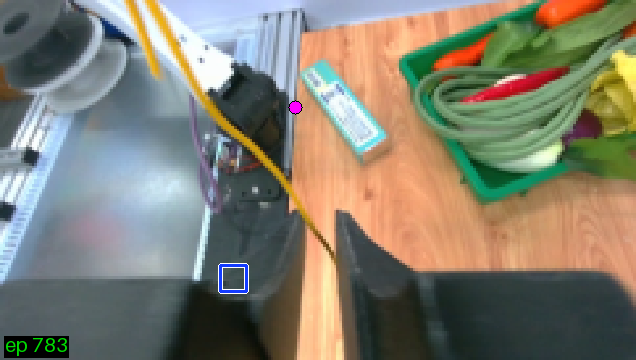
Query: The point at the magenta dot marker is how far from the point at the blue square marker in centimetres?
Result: 52.8 cm.
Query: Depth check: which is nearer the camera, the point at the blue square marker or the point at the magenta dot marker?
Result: The point at the blue square marker.
